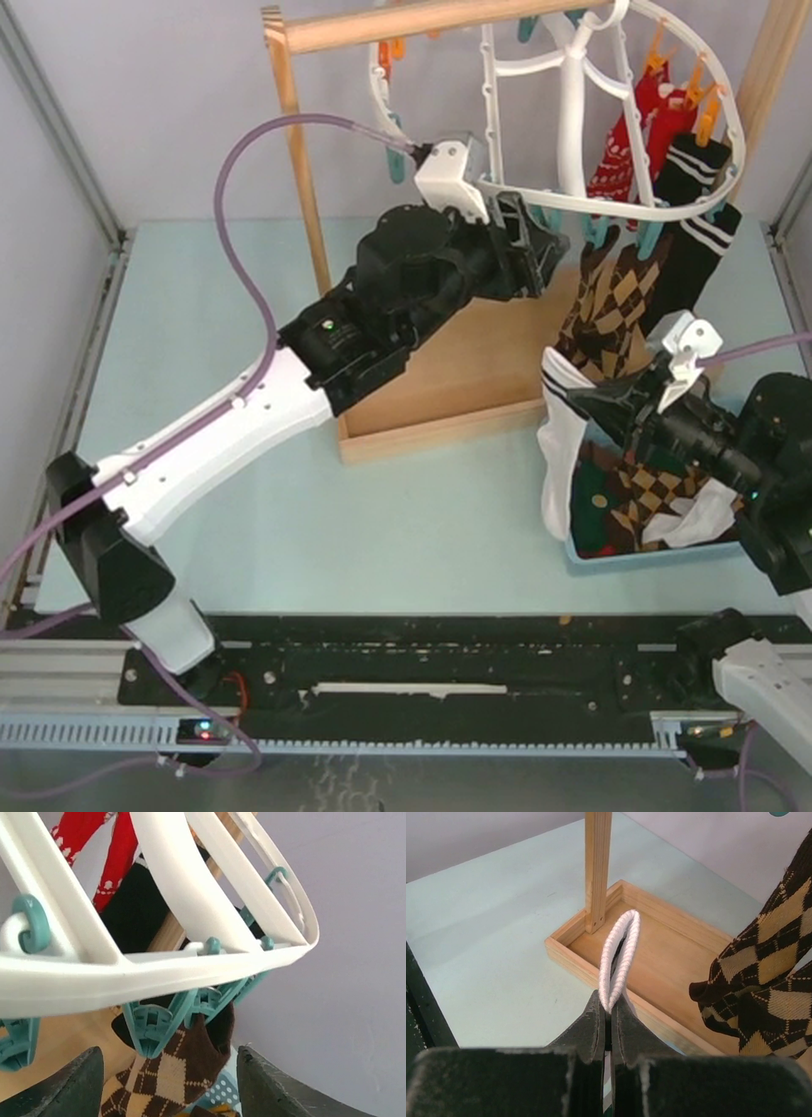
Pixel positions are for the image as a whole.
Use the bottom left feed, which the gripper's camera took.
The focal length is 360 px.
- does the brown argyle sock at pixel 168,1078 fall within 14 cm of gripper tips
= Yes
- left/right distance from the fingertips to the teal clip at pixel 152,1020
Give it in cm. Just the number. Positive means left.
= 0.8
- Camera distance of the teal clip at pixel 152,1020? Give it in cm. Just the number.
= 16.2
